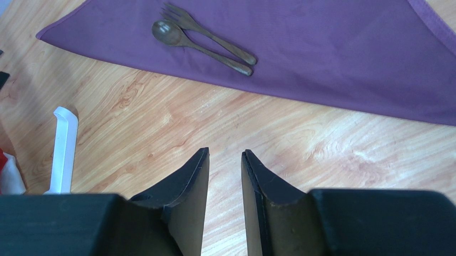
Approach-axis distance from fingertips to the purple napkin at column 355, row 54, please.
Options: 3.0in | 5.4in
5.4in
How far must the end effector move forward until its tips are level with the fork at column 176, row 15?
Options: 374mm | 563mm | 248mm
248mm
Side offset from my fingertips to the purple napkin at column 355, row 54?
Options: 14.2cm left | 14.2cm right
14.2cm right
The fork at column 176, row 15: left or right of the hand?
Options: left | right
left
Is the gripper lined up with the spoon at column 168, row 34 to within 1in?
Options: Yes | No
No
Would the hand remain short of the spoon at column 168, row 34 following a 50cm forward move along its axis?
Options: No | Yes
No
